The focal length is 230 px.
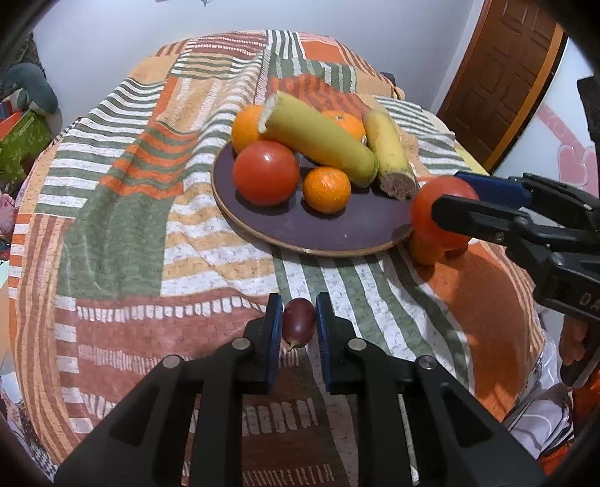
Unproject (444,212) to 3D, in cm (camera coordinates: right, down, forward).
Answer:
(7.0, -1.4, 9.6)

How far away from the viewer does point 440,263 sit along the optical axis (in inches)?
6.70

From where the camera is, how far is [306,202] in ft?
0.569

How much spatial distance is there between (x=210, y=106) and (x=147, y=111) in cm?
10.6

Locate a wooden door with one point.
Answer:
(502, 75)

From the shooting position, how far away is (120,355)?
103 mm

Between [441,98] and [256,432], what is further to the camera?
[441,98]

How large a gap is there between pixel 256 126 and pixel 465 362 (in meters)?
0.232

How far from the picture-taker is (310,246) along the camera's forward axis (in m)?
0.144

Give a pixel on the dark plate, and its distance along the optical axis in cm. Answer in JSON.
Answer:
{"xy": [330, 232], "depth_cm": 16.8}

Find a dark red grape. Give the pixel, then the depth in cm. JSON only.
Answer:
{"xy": [298, 322], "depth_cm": 11.0}

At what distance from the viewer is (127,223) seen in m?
0.147

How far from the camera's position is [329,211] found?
0.172 meters

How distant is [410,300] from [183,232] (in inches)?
6.72

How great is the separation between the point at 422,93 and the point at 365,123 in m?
2.086

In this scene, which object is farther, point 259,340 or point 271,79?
point 271,79

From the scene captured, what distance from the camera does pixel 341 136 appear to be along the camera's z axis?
0.163 meters

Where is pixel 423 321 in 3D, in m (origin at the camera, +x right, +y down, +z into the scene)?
(0.081, 0.053, 0.131)

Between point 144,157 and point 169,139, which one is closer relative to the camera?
point 144,157

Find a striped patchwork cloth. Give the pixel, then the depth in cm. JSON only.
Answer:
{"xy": [124, 210], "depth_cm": 15.3}

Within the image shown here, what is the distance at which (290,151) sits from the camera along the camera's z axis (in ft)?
0.517

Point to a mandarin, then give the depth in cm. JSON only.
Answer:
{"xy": [326, 188], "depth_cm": 16.2}
